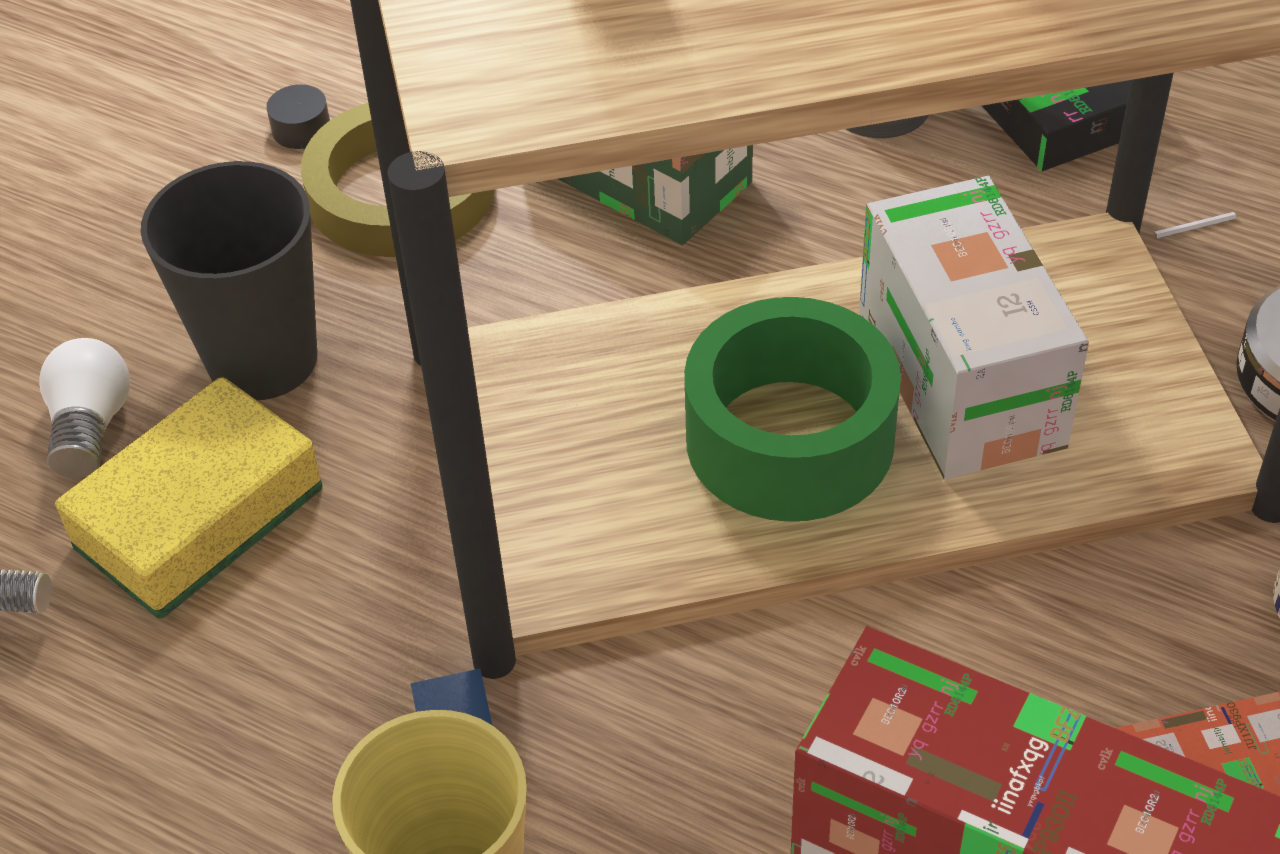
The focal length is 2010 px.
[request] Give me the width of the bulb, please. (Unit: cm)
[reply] My estimate is 3.7cm.
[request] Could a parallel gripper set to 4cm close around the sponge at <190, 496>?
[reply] no
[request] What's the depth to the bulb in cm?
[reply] 99.9cm.
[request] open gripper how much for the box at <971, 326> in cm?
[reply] I'd say 8.6cm.
